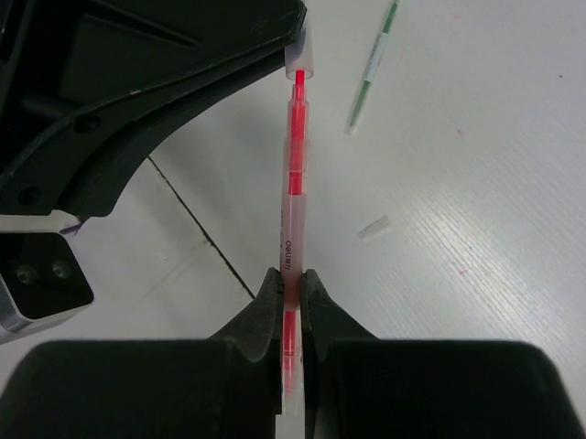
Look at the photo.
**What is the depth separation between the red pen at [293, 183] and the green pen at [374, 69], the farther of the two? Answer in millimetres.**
Approximately 215 millimetres.

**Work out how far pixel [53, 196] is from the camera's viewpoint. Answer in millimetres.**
Approximately 133 millimetres.

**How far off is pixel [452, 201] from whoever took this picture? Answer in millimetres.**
Approximately 334 millimetres.

